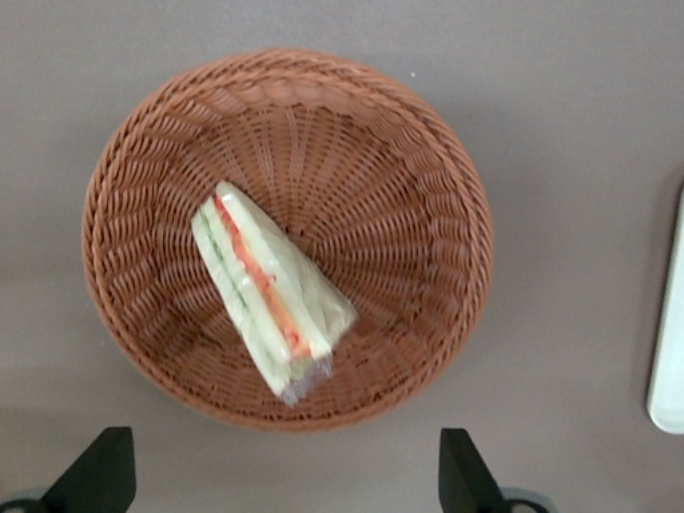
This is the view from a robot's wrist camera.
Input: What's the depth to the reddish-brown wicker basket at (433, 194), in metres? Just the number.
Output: 0.382
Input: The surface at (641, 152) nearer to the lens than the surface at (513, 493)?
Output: Yes
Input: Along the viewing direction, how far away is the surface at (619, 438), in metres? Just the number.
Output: 0.506
